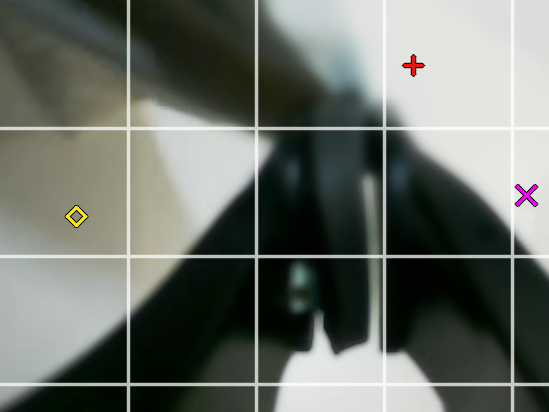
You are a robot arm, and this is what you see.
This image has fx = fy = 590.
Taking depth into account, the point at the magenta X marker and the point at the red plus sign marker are 0.11 m apart.
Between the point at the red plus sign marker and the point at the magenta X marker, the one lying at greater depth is the point at the magenta X marker.
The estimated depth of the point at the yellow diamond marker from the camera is 0.22 m.
